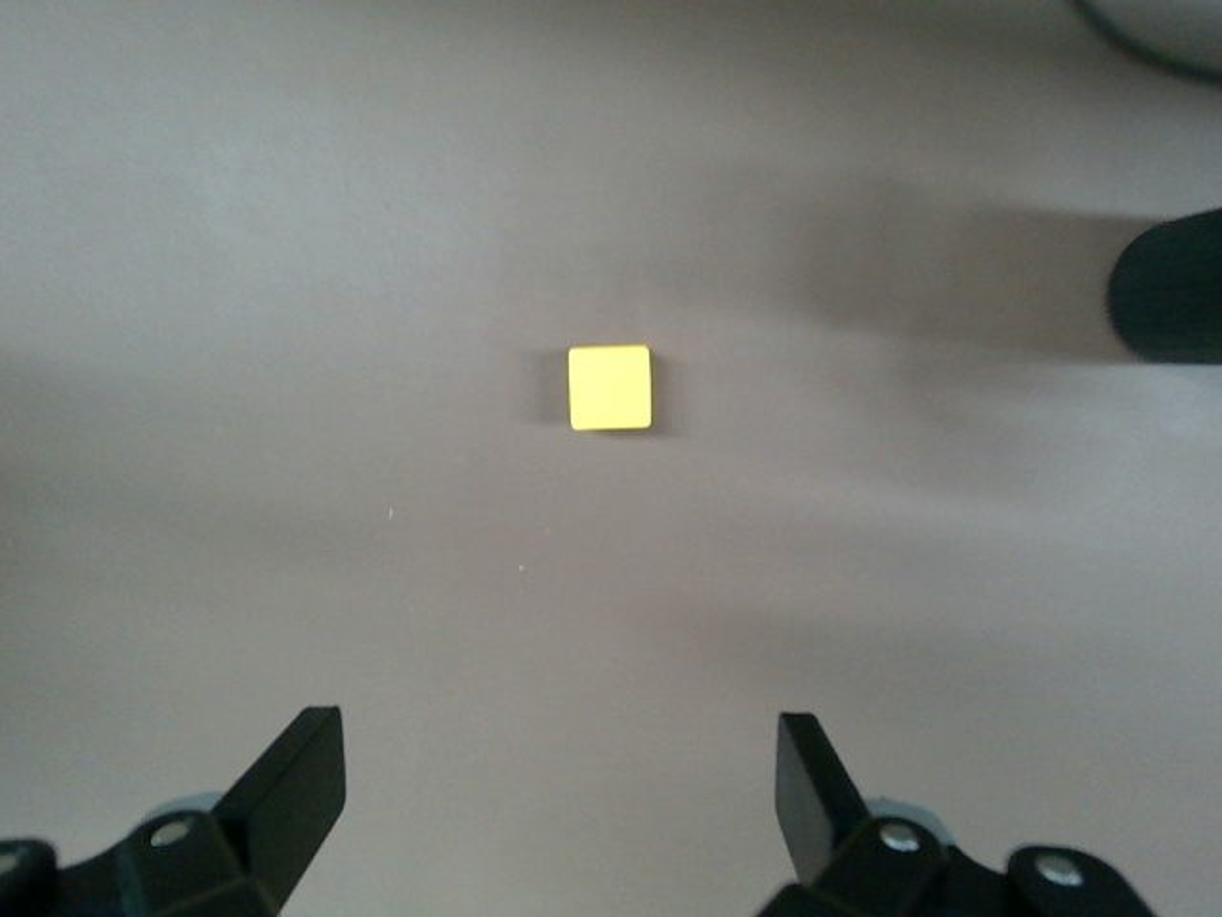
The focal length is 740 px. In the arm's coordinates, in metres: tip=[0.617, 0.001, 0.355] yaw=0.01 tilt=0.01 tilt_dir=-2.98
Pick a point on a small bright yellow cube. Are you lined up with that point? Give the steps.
Small bright yellow cube: at (608, 377)
Spot straight below the gripper: (601, 488)
Error right in the image ≈ 0.007 m
Error up in the image ≈ 0.076 m
Image right, in the arm's axes = (cos(yaw), sin(yaw)) = (cos(0.01), sin(0.01)) = (1.000, 0.010)
Image up, in the arm's axes = (-sin(yaw), cos(yaw)) = (-0.010, 1.000)
Move = error right * image right + error up * image up = 0.007 * (1.000, 0.010) + 0.076 * (-0.010, 1.000) = (0.006, 0.076) m
Goal = tip + move = (0.617, 0.001) + (0.006, 0.076) = (0.623, 0.077) m
Length of the move = sqrt(0.006^2 + 0.076^2) = 0.076 m
Lined up (within 0.02 m)? 0.076 >= 0.02, so no
